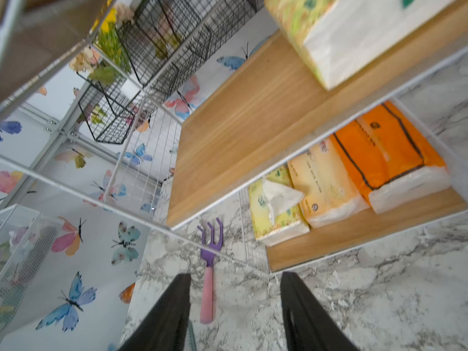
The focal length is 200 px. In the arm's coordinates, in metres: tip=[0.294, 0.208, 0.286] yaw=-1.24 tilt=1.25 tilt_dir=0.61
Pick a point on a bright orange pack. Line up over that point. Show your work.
Bright orange pack: at (395, 167)
Where the gripper would land: (364, 325)
Gap right in the picture ≈ 0.109 m
Gap up in the picture ≈ 0.144 m
Picture right, in the arm's axes = (cos(yaw), sin(yaw)) = (cos(-1.24), sin(-1.24)) = (0.325, -0.946)
Picture up, in the arm's axes = (-sin(yaw), cos(yaw)) = (0.946, 0.325)
Move = gap right · picture right + gap up · picture up = 0.109 · (0.325, -0.946) + 0.144 · (0.946, 0.325) = (0.172, -0.056) m
Target = tip + move = (0.294, 0.208) + (0.172, -0.056) = (0.466, 0.152) m
Length of the move = √(0.172² + (-0.056)²) = 0.181 m
Lined up to begin with (within 0.02 m)? 0.181 ≥ 0.02, so no
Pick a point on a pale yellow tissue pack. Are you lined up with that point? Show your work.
Pale yellow tissue pack: at (290, 225)
Where the gripper would land: (364, 325)
Gap right in the picture ≈ -0.051 m
Gap up in the picture ≈ 0.126 m
Picture right, in the arm's axes = (cos(yaw), sin(yaw)) = (cos(-1.24), sin(-1.24)) = (0.325, -0.946)
Picture up, in the arm's axes = (-sin(yaw), cos(yaw)) = (0.946, 0.325)
Move = gap right · picture right + gap up · picture up = -0.051 · (0.325, -0.946) + 0.126 · (0.946, 0.325) = (0.103, 0.089) m
Target = tip + move = (0.294, 0.208) + (0.103, 0.089) = (0.397, 0.297) m
Length of the move = √(0.103² + 0.089²) = 0.136 m
Lined up (within 0.02 m)? 0.136 ≥ 0.02, so no
